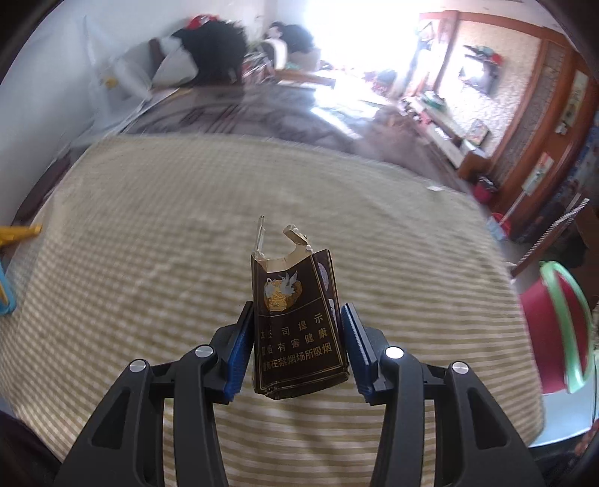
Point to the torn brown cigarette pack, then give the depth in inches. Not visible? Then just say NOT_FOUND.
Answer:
(295,321), 4.2 inches
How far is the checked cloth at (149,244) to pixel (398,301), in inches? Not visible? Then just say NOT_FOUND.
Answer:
About 9.9 inches.
